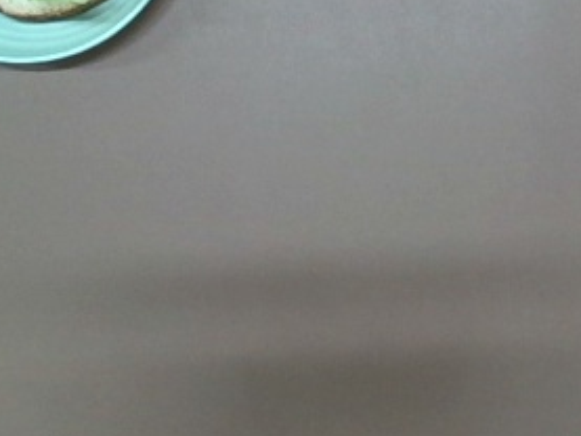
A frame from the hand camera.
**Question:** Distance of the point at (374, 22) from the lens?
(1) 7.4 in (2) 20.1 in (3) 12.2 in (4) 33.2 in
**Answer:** 2

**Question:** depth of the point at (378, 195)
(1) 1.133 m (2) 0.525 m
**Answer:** 2

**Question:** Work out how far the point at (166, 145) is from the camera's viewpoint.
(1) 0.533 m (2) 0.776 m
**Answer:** 1

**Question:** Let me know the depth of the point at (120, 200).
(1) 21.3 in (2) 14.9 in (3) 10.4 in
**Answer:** 1

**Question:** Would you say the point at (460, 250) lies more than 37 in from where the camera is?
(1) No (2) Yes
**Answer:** 1

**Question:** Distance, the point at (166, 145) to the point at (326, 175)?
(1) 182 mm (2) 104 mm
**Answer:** 2

